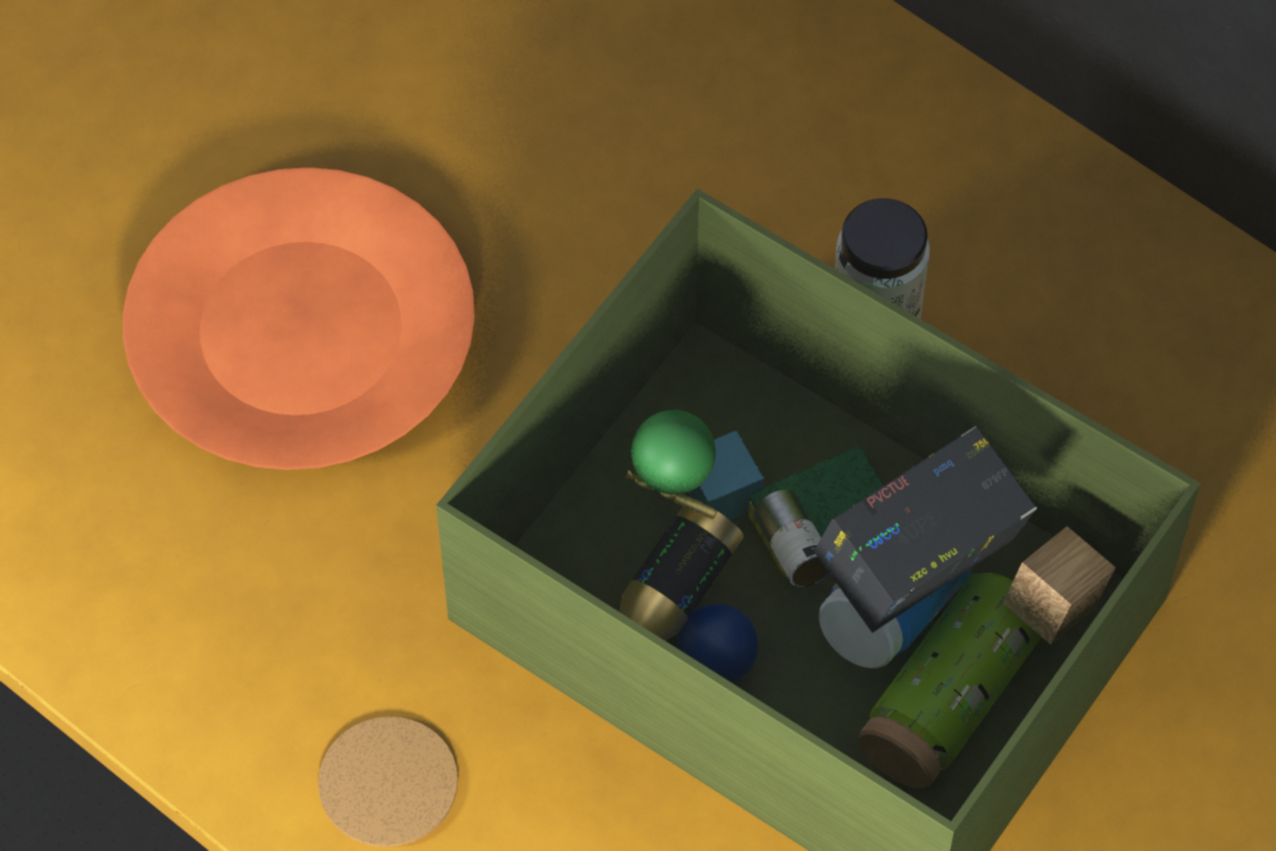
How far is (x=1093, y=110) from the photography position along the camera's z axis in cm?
263.4

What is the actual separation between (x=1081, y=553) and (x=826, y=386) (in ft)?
0.827

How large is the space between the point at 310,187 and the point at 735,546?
45.0 cm

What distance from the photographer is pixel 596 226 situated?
2.615 meters

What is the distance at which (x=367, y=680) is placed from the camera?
2.435m

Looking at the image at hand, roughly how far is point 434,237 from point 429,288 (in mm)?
40

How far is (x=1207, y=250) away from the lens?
2.604 meters

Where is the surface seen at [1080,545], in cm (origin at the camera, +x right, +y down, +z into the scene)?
(29.6, 8.0, 237.0)

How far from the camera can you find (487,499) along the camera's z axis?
93.63 inches

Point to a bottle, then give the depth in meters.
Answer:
[679,571], 2.383 meters

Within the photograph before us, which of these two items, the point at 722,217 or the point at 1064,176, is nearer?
the point at 722,217

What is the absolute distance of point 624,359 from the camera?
8.115 ft

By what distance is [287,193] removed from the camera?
8.562 ft

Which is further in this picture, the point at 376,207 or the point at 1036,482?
the point at 376,207

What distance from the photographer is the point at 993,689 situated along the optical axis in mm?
2379

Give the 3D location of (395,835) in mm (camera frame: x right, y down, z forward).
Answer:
(-163, 275, 2375)

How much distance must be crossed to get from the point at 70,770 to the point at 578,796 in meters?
1.123

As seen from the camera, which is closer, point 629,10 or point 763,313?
point 763,313
